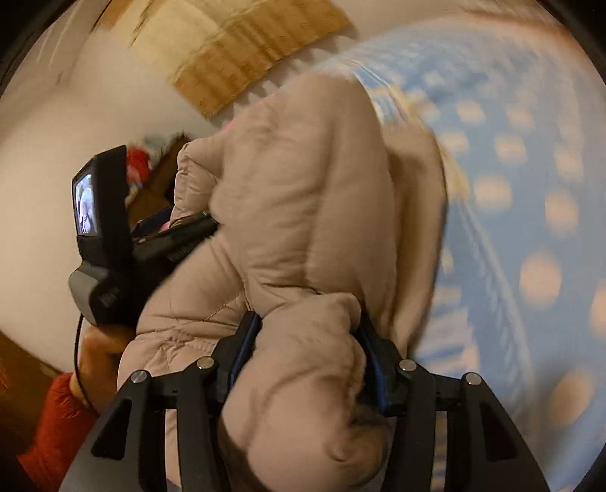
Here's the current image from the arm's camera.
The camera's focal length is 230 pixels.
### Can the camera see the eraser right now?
no

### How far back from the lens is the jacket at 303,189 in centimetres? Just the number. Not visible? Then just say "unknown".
9

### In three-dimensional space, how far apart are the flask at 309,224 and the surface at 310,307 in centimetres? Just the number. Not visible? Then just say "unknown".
unknown

